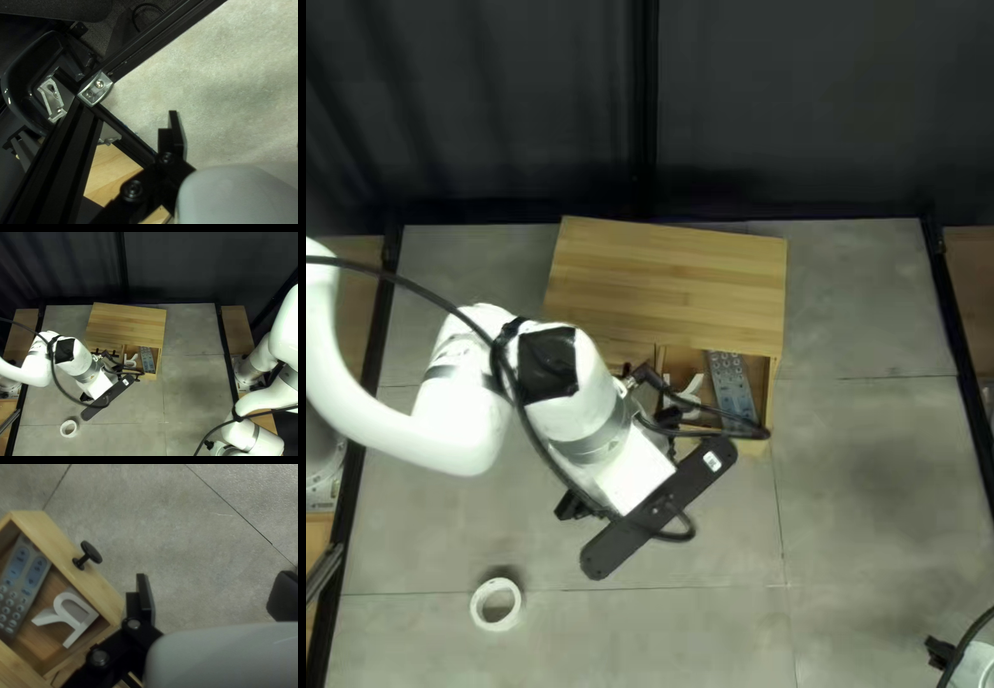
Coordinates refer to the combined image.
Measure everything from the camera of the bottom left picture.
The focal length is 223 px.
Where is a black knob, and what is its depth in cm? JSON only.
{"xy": [90, 552], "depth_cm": 24.7}
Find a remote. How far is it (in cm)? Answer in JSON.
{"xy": [19, 588], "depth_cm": 28.1}
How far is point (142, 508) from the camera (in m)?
0.34
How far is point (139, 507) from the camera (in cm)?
33.8
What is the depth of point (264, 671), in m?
0.07
